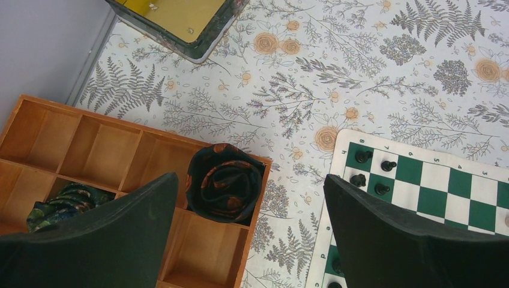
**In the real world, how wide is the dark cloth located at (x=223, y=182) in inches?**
About 3.4 inches.

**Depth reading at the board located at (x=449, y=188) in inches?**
About 14.5 inches.

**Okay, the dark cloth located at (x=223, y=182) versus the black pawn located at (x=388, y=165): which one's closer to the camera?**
The dark cloth.

